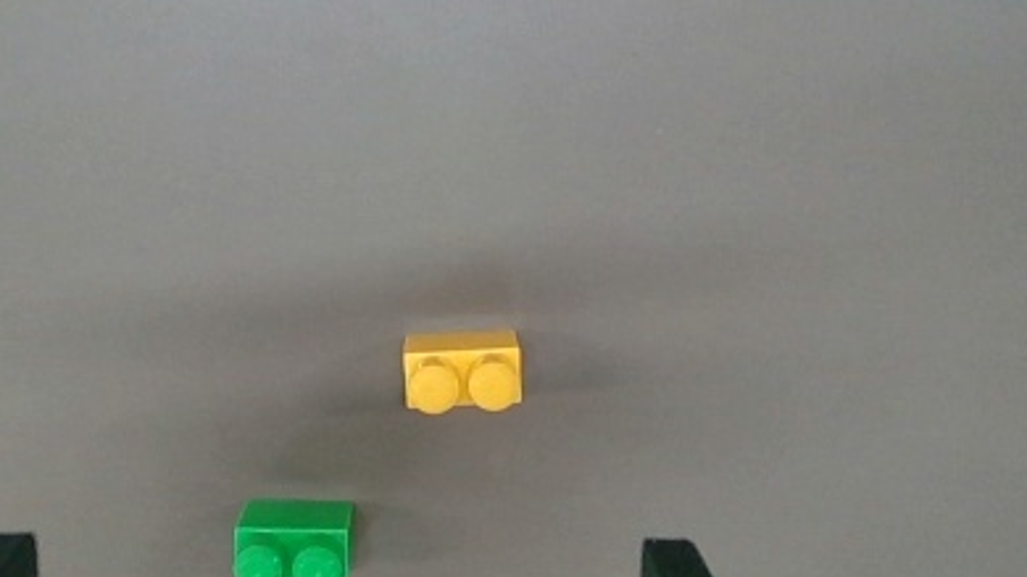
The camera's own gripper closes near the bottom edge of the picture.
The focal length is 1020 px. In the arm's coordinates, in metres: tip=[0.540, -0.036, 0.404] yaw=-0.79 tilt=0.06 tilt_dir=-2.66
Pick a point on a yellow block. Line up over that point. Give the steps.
Yellow block: pixel (472, 367)
Going straight down, the gripper lands at: (403, 179)
Gap right in the picture ≈ 0.037 m
Gap up in the picture ≈ -0.100 m
Picture right, in the arm's axes = (cos(yaw), sin(yaw)) = (cos(-0.79), sin(-0.79)) = (0.704, -0.710)
Picture up, in the arm's axes = (-sin(yaw), cos(yaw)) = (0.710, 0.704)
Move = gap right · picture right + gap up · picture up = 0.037 · (0.704, -0.710) + (-0.100) · (0.710, 0.704) = (-0.045, -0.097) m
New position = tip + move = (0.540, -0.036) + (-0.045, -0.097) = (0.495, -0.133) m
Distance to move = √((-0.045)² + (-0.097)²) = 0.107 m
Lined up to begin with (within 0.02 m)? 0.107 ≥ 0.02, so no
